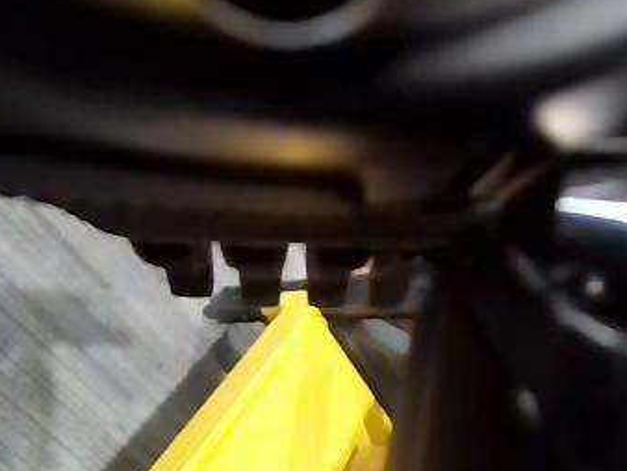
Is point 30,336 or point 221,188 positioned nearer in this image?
point 221,188

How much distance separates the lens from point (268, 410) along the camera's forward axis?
556 mm

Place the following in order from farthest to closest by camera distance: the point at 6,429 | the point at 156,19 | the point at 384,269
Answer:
the point at 6,429, the point at 384,269, the point at 156,19

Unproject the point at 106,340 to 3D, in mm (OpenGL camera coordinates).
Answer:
(-259, -131, -678)

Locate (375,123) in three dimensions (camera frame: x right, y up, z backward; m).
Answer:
(0.006, 0.010, -0.053)

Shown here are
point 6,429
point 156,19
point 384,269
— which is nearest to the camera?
point 156,19

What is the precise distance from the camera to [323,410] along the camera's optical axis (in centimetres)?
60.8

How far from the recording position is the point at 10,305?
0.61 meters

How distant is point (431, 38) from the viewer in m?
0.05

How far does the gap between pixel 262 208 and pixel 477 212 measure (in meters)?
0.02

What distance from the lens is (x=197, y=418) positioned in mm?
525

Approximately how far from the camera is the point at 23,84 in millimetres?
51

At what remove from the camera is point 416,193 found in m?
0.06

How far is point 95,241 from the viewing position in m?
0.68

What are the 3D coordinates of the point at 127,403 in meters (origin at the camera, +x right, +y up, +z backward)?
(-0.241, -0.216, -0.686)

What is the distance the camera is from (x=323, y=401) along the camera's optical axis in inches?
24.01

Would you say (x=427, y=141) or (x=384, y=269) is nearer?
(x=427, y=141)

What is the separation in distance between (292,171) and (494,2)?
22mm

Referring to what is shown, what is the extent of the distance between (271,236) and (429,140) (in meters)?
0.03

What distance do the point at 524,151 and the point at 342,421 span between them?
611mm

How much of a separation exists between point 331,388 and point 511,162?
0.59 m

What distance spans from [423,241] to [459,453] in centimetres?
2.4

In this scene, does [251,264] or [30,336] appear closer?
[251,264]
